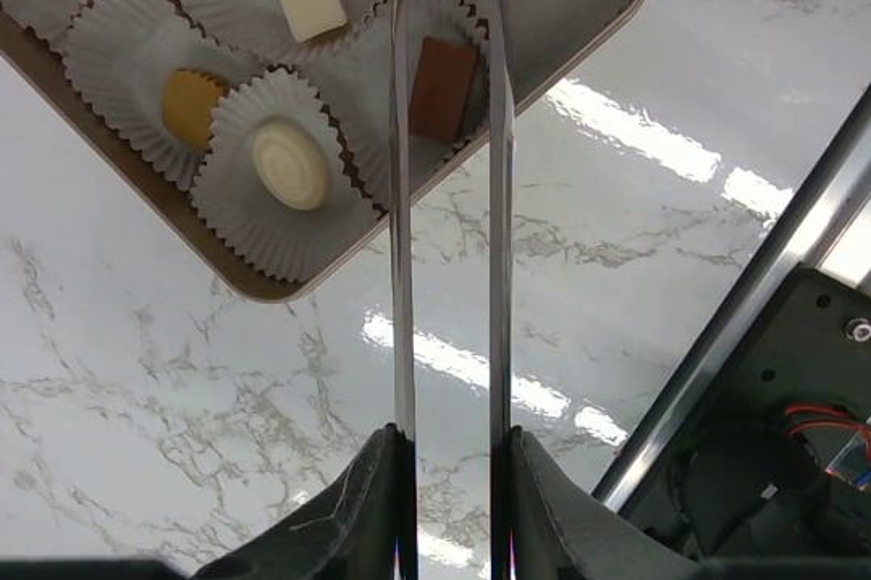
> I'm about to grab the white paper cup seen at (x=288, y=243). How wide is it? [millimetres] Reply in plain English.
The span of the white paper cup seen at (x=288, y=243) from edge to edge is 61 millimetres.
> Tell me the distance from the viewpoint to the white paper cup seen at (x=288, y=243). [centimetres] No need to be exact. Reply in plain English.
Looking through the camera, the white paper cup seen at (x=288, y=243) is about 27 centimetres away.
